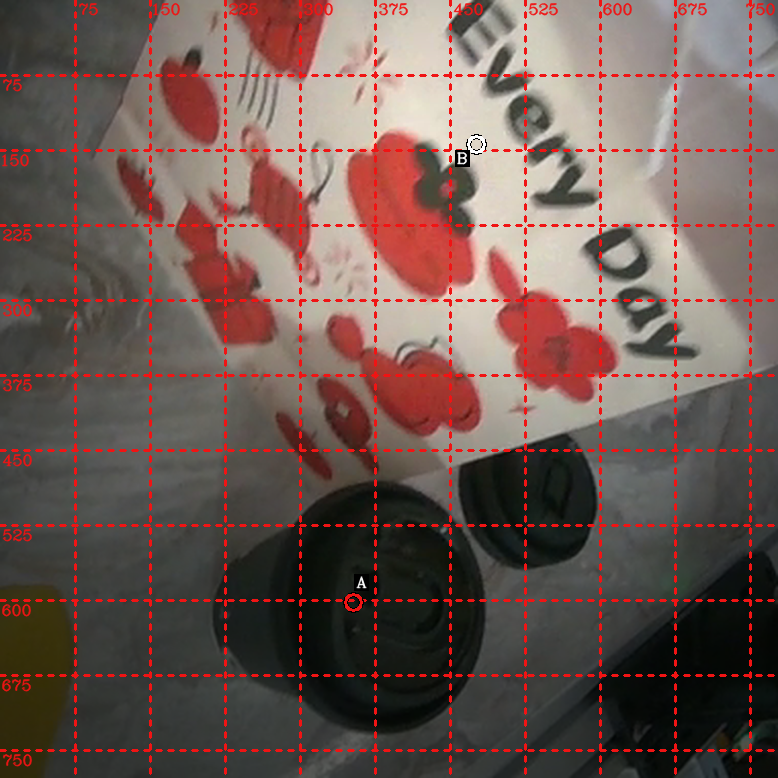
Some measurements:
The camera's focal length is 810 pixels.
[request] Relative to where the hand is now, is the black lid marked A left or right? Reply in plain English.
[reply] I'm going with left.
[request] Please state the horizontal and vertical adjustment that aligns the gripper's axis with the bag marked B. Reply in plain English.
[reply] Just 1.2cm to the right and 2.0cm up.
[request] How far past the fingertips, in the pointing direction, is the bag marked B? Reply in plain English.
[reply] Something like 16.4cm.
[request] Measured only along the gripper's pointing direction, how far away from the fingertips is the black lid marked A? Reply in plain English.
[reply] Estimated 13.8cm.
